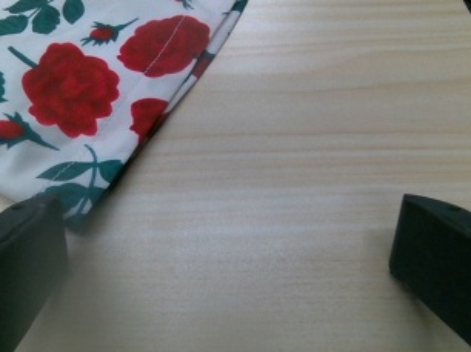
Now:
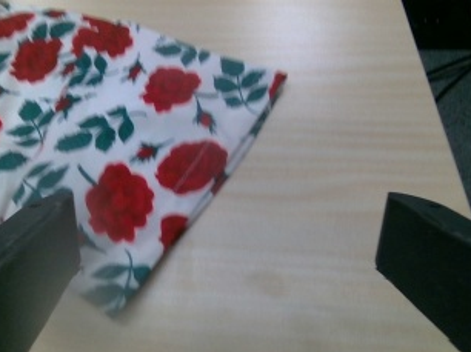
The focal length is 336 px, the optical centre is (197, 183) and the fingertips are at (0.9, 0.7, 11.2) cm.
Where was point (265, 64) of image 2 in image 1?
out of view
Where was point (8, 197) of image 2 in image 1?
out of view
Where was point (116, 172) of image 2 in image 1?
[63, 53]
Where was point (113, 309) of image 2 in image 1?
[74, 216]
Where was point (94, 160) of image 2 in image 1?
[32, 42]
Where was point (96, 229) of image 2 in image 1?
[41, 120]
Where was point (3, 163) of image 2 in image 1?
out of view
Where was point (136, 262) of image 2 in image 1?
[101, 157]
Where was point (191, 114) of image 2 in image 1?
out of view
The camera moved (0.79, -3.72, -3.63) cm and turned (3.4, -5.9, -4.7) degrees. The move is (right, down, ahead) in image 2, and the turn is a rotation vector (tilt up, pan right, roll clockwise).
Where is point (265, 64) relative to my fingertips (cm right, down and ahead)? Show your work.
In image 1: out of view, so can't triangulate
Depth by eye ≈ 21.0 cm
Right of the camera = (x - centre x) · depth / focal length = (265 - 197) · 21.0 / 336 = 4.2 cm
Down from the camera = (y - centre y) · depth / focal length = (64 - 183) · 21.0 / 336 = -7.4 cm
From the fingertips = (right, down, depth) - fingertips = (4.2, -7.4, 21.0) - (0.9, 0.7, 11.2) = (3.3, -8.1, 9.8) cm
Would closing now pinch that exact spot? no
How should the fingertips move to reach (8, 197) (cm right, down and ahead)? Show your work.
In image 1: out of view, so can't triangulate
Depth by eye ≈ 15.9 cm
Right of the camera = (x - centre x) · depth / focal length = (8 - 197) · 15.9 / 336 = -8.9 cm
Down from the camera = (y - centre y) · depth / focal length = (197 - 183) · 15.9 / 336 = 0.7 cm
From the fingertips = (right, down, depth) - fingertips = (-8.9, 0.7, 15.9) - (0.9, 0.7, 11.2) = (-9.8, 0.0, 4.7) cm
Would closing now pinch that exact spot? no
